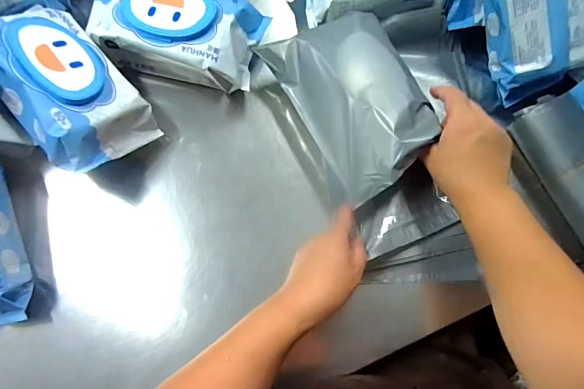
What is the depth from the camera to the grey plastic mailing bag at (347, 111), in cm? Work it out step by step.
Edges: (305, 29), (397, 181)
Physical size parallel to the image plane ≈ 20.0 cm
Size in the image = √((397 - 305)² + (181 - 29)²) = 178 px
Focal length ≈ 380 px
Depth = focal length · physical size / size in the image = 380 · 20.0 / 178 = 42.7 cm
